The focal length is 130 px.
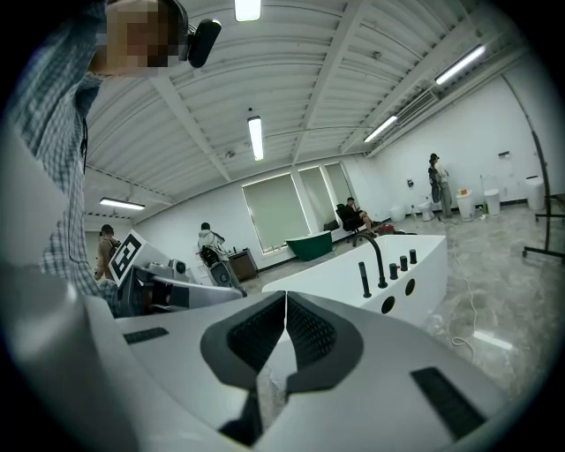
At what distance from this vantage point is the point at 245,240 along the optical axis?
12.606 ft

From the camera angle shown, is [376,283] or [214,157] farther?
[214,157]

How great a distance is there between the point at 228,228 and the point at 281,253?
1.768m

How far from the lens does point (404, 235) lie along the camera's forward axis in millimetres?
1152

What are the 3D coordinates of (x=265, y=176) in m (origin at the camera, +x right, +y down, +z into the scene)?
(-0.640, -1.545, 4.006)

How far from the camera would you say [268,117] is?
2.031 meters

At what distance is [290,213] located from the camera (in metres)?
4.137

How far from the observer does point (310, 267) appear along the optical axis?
308.5cm

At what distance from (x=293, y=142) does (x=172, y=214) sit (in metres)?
4.248

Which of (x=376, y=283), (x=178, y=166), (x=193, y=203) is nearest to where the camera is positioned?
(x=376, y=283)

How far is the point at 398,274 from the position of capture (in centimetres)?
64.5

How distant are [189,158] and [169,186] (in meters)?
1.266

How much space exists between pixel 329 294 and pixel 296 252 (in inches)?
99.33

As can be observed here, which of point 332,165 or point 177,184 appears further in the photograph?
point 332,165

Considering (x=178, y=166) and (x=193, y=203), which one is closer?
(x=178, y=166)

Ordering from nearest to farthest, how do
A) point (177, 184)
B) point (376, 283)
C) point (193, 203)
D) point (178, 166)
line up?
point (376, 283)
point (178, 166)
point (177, 184)
point (193, 203)

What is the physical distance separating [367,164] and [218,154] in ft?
16.875

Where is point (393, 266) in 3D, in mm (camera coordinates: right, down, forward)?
(635, 242, 641)

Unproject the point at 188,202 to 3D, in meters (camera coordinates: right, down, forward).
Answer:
(-3.050, -0.711, 3.603)

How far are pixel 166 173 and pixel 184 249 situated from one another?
2.336m

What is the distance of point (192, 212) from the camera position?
3.616 m

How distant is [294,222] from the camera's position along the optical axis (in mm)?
4150

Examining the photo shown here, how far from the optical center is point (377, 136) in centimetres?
352.2
